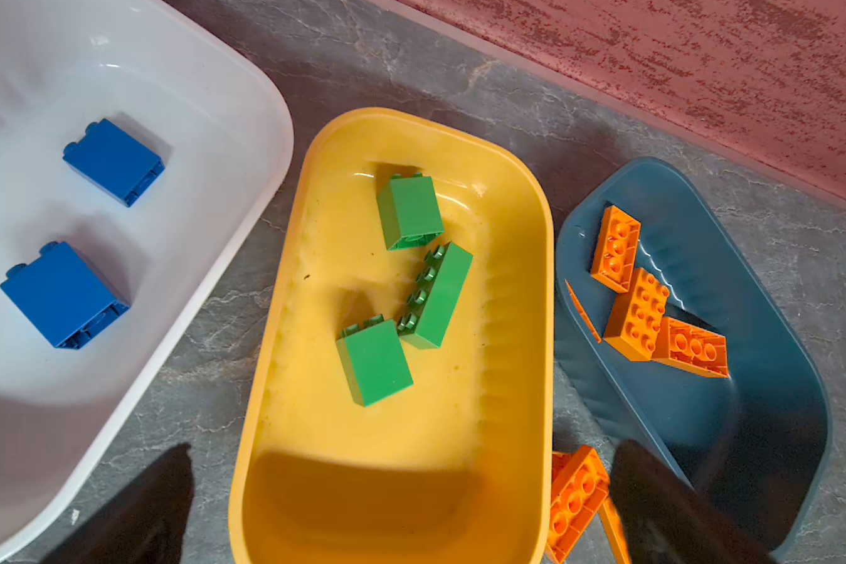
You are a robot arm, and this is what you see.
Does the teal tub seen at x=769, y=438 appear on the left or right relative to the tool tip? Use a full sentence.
The teal tub seen at x=769, y=438 lies to the gripper's right.
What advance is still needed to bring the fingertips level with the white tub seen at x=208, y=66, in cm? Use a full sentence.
The gripper's remaining advance to be level with the white tub seen at x=208, y=66 is 20 cm.
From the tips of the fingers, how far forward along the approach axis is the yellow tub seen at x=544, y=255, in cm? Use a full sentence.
The forward offset of the yellow tub seen at x=544, y=255 from the gripper's fingertips along the tool axis is 17 cm.
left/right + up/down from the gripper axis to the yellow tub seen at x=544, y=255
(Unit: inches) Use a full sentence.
The alignment correction needed for the yellow tub seen at x=544, y=255 in the end effector's frame is 4 in to the right and 2 in down.
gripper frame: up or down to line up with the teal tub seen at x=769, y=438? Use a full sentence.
In the gripper's frame, the vertical direction toward the teal tub seen at x=769, y=438 is down.
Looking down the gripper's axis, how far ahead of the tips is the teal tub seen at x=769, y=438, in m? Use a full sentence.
The along-axis distance from the fingertips to the teal tub seen at x=769, y=438 works out to 0.16 m.
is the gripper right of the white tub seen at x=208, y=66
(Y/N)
Y.
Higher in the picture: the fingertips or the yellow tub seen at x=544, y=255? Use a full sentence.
In the picture, the yellow tub seen at x=544, y=255 appears higher than the fingertips.
